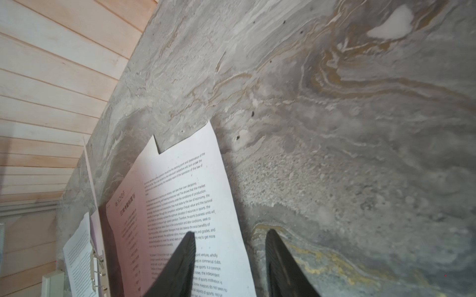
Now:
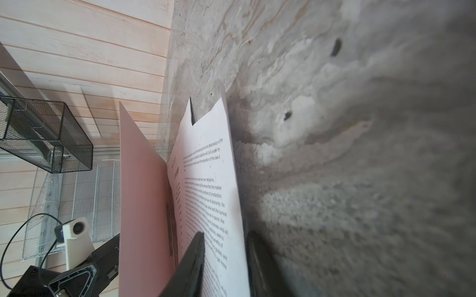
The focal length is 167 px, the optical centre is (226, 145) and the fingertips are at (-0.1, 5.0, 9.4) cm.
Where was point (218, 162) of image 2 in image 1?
[201, 169]
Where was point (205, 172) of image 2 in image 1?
[184, 182]
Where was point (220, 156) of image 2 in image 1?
[202, 164]
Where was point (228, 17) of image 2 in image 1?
[196, 90]
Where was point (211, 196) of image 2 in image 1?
[194, 196]
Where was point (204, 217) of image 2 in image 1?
[182, 219]
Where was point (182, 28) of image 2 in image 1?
[142, 84]
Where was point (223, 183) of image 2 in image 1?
[207, 181]
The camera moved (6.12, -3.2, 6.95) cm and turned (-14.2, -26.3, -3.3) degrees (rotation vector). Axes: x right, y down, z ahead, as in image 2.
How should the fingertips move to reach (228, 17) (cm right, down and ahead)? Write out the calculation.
Match in image 1: (196, 90)
Lens distortion: small
Without the rotation = (196, 90) rotated by (14.2, 26.3, 3.3) degrees = (281, 36)
Shift in x = 281 − 228 = 53 px
Pixels from centre = 281 − 226 = 55 px
Depth = (focal length × move right − pixels from centre × move ahead) / shift = (167 × 6.12 − 55 × 6.95) / 53 = (1022.04 − 382.25) / 53 = 639.79 / 53 = 12.1 cm
Right of the camera ≈ 0.2 cm
Down from the camera ≈ -8.8 cm
From the fingertips = (right, down, depth) − fingertips = (0.2, -8.8, 12.1) − (-0.1, 5.0, 9.4) = (0.3, -13.8, 2.7) cm
Between the fingers? no
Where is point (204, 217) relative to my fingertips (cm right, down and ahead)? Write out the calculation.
Match in image 1: (182, 219)
Lens distortion: small
Without the rotation = (182, 219) rotated by (14.2, 26.3, 3.3) degrees = (258, 172)
Shift in x = 258 − 204 = 54 px
Pixels from centre = 258 − 226 = 32 px
Depth = (focal length × move right − pixels from centre × move ahead) / shift = (167 × 6.12 − 32 × 6.95) / 54 = (1022.04 − 222.4) / 54 = 799.64 / 54 = 14.8 cm
Right of the camera ≈ -2.0 cm
Down from the camera ≈ 5.9 cm
From the fingertips = (right, down, depth) − fingertips = (-2.0, 5.9, 14.8) − (-0.1, 5.0, 9.4) = (-1.9, 0.9, 5.4) cm
Between the fingers? no
